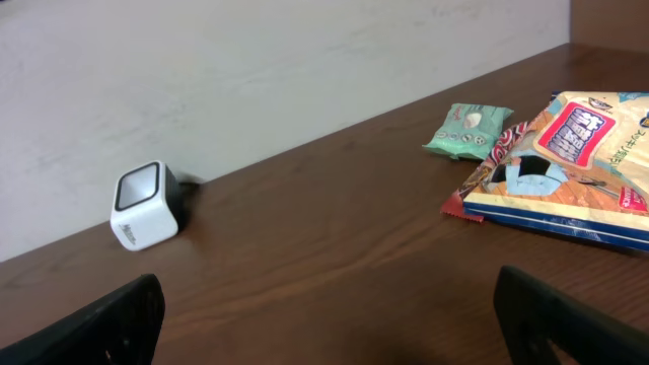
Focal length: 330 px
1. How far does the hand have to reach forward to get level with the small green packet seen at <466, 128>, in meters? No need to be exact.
0.34 meters.
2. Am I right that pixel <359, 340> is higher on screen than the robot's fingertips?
No.
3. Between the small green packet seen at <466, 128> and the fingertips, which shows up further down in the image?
The fingertips are further down in the image.
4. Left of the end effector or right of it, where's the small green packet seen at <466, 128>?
I'm going with right.
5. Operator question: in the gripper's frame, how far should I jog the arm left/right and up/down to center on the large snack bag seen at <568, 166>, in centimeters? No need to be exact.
Move 21 centimeters right and 3 centimeters down.
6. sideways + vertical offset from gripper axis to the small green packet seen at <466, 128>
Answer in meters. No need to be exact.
You'd move 0.18 meters right and 0.04 meters down.
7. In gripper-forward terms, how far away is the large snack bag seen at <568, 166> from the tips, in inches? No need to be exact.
Approx. 7 inches.
